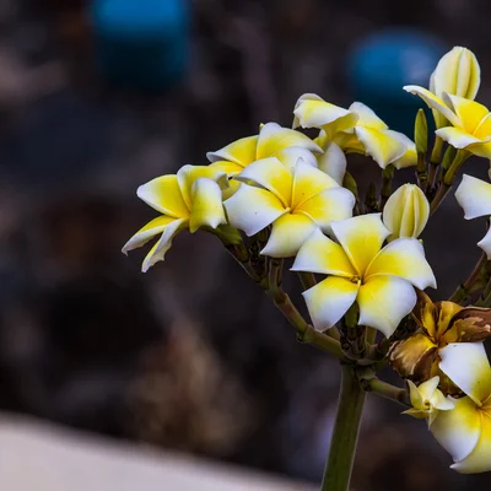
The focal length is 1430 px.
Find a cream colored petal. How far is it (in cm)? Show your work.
Position in the image: (403, 263)
Edges: (376, 257), (433, 274)
Size in the image = sqrt((433 - 376)**2 + (274 - 257)**2) = 59 px
Actual size ~ 2.6 cm
Distance from the camera = focal length * actual size / size in the image = 1430 * 2.6 / 59 = 63.0 cm
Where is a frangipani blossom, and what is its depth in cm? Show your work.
Position in the image: (363, 274)
Edges: (292, 266), (435, 281)
Size in the image = sqrt((435 - 292)**2 + (281 - 266)**2) = 144 px
Actual size ~ 6.1 cm
Distance from the camera = focal length * actual size / size in the image = 1430 * 6.1 / 144 = 60.6 cm
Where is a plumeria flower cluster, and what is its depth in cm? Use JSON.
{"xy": [388, 257], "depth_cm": 60.8}
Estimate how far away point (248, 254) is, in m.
0.648
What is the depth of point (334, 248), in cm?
61.1
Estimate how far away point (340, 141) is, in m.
0.680
